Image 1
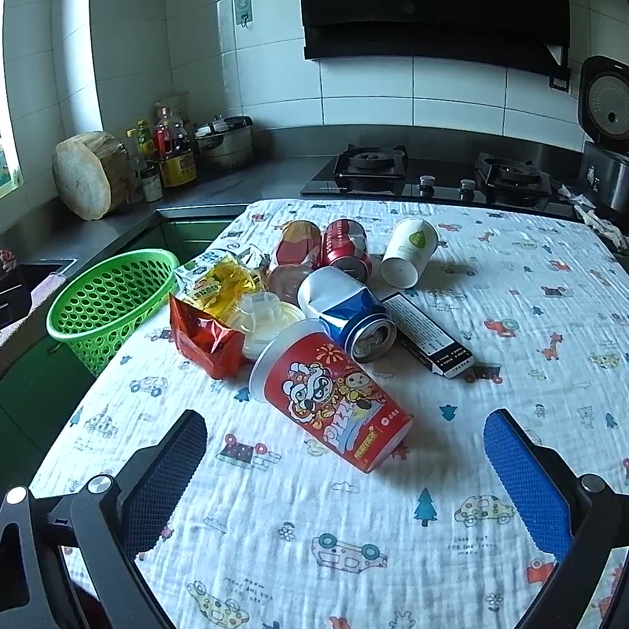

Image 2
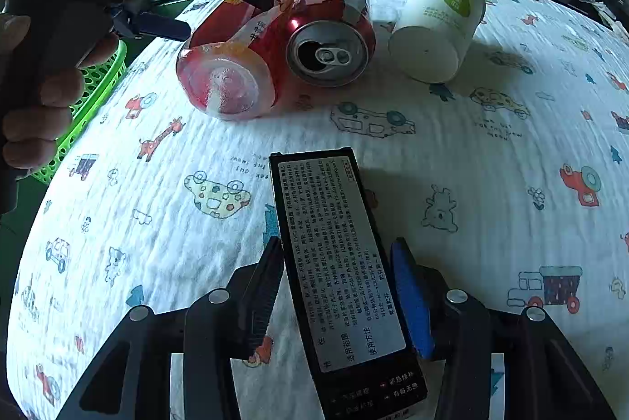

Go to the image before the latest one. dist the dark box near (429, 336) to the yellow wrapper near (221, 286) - 238 mm
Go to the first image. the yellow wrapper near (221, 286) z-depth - 375 mm
